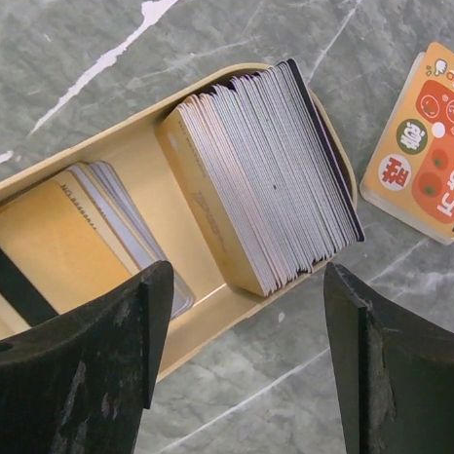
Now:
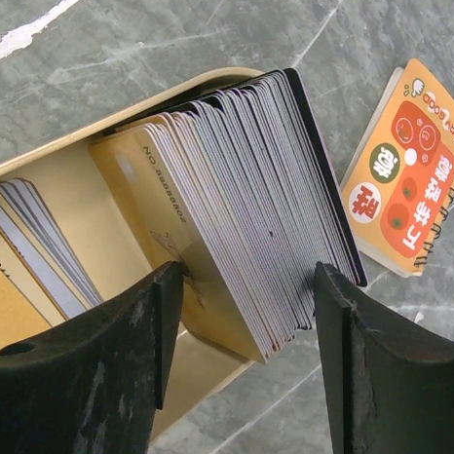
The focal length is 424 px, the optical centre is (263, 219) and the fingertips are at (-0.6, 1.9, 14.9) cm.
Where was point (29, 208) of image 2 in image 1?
[108, 181]
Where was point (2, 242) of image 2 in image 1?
[91, 204]
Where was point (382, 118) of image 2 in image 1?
[406, 97]
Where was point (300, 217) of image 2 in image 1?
[299, 171]
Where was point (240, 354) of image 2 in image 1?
[257, 294]
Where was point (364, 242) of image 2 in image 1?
[397, 208]
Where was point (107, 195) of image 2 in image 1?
[166, 169]
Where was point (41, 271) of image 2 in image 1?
[117, 226]
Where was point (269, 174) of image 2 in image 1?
[272, 137]
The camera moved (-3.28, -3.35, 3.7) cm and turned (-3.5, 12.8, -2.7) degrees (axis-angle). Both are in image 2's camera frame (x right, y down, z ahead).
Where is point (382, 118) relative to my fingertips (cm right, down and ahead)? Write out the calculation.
Match in image 1: (406, 97)
Lens distortion: small
Corrected for the turn = (406, 97) rotated by (3.5, -12.8, 2.7) degrees = (314, 80)
Parallax in x = 314 - 382 = -68 px
Pixels from centre = 314 - 263 = 51 px
Depth = (focal length × move right - pixels from centre × move ahead) / parallax = (424 × (-3.28) - 51 × 3.7) / (-68) = (-1390.72 - 188.7) / (-68) = -1579.42 / (-68) = 23.2 cm
Right of the camera = (x - centre x) × depth / focal length = (382 - 263) × 23.2 / 424 = 6.5 cm
Down from the camera = (y - centre y) × depth / focal length = (118 - 219) × 23.2 / 424 = -5.5 cm
Offset = (right, down, depth) - fingertips = (6.5, -5.5, 23.2) - (-0.6, 1.9, 14.9) = (7.1, -7.4, 8.3) cm
Would the fingertips close on that exact spot? no
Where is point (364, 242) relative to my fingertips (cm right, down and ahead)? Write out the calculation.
Match in image 1: (397, 208)
Lens distortion: small
Corrected for the turn = (397, 208) rotated by (3.5, -12.8, 2.7) degrees = (299, 187)
Parallax in x = 299 - 364 = -65 px
Pixels from centre = 299 - 263 = 36 px
Depth = (focal length × move right - pixels from centre × move ahead) / parallax = (424 × (-3.28) - 36 × 3.7) / (-65) = (-1390.72 - 133.2) / (-65) = -1523.92 / (-65) = 23.4 cm
Right of the camera = (x - centre x) × depth / focal length = (364 - 263) × 23.4 / 424 = 5.6 cm
Down from the camera = (y - centre y) × depth / focal length = (242 - 219) × 23.4 / 424 = 1.3 cm
Offset = (right, down, depth) - fingertips = (5.6, 1.3, 23.4) - (-0.6, 1.9, 14.9) = (6.2, -0.6, 8.5) cm
Would the fingertips close on that exact spot? no
